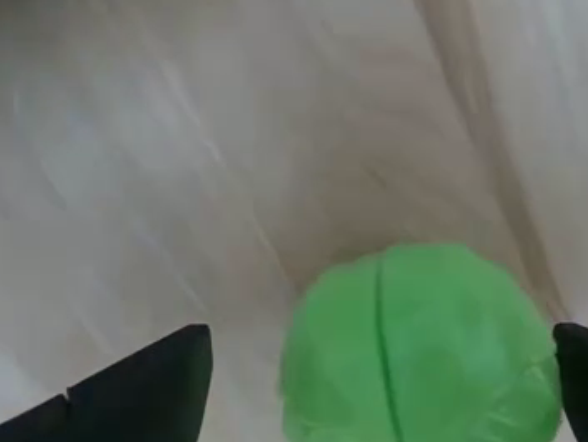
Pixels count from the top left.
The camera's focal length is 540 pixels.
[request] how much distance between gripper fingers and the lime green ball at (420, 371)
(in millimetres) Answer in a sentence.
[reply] Measured from the fingertips, the lime green ball at (420, 371) is 26 mm away.
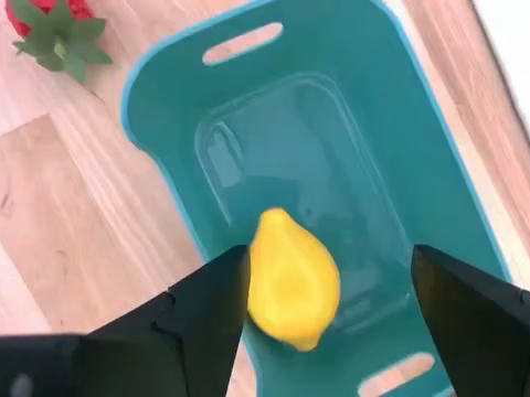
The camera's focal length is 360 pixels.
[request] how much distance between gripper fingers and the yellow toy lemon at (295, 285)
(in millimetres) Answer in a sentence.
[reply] Measured from the fingertips, the yellow toy lemon at (295, 285) is 36 mm away.
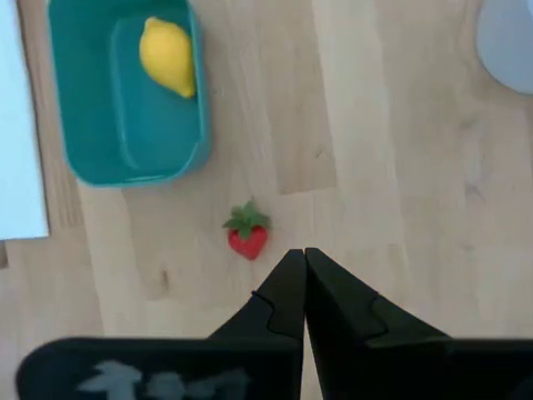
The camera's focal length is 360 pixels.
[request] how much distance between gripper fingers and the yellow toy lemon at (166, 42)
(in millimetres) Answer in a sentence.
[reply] Measured from the fingertips, the yellow toy lemon at (166, 42) is 218 mm away.
